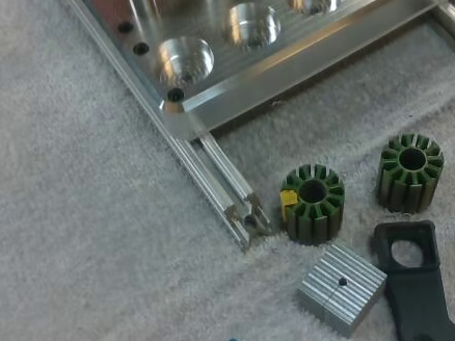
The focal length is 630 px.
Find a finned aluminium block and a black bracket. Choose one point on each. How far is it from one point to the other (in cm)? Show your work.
Finned aluminium block: at (342, 287), depth ≈ 37.7 cm
Black bracket: at (417, 302), depth ≈ 38.9 cm
Difference in the image plane ≈ 4.7 cm
Depth difference = 38.9 − 37.7 = 1.2 cm
Total distance = √(difference in the image plane² + depth difference²) = √(4.7² + 1.2²) = 4.9 cm
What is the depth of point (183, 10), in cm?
43.2
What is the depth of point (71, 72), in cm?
48.1
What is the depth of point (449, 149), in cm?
45.1
